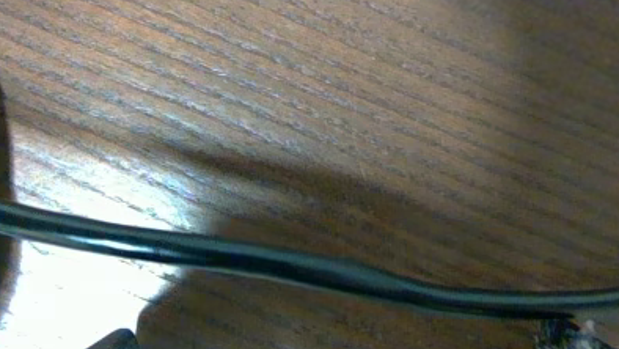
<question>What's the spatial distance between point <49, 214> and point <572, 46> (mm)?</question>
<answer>Roughly 99 mm.</answer>
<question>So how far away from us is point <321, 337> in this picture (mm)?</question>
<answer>Roughly 94 mm.</answer>
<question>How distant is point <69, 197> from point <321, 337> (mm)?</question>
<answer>Roughly 54 mm.</answer>
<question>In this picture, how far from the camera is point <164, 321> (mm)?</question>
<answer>Roughly 96 mm.</answer>
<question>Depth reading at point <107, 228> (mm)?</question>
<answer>Roughly 92 mm.</answer>
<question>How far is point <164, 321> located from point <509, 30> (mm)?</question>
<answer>Roughly 83 mm.</answer>
